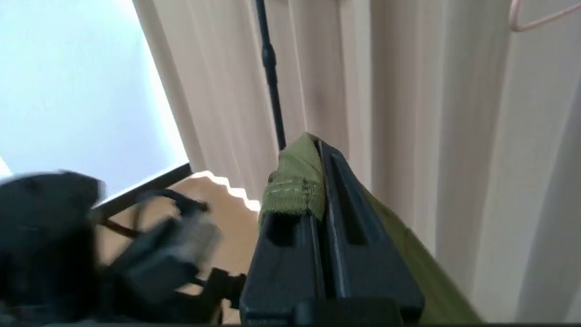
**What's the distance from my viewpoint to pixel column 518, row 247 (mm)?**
Roughly 687 mm.

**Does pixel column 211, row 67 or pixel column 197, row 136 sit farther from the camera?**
Looks like pixel column 197, row 136.

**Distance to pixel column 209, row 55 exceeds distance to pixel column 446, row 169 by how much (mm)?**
Around 349 mm, I think.

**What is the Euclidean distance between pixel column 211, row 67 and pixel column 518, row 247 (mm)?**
Estimated: 1021 mm.

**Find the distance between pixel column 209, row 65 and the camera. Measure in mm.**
Roughly 1054 mm from the viewpoint.

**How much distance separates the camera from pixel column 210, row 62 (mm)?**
That's 1034 mm.

